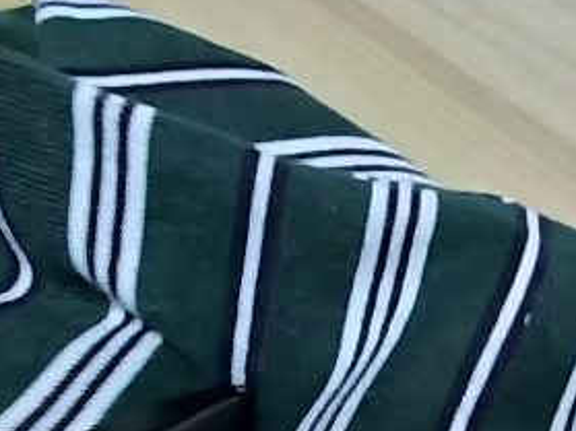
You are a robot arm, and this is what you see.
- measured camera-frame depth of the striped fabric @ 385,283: 106 millimeters.
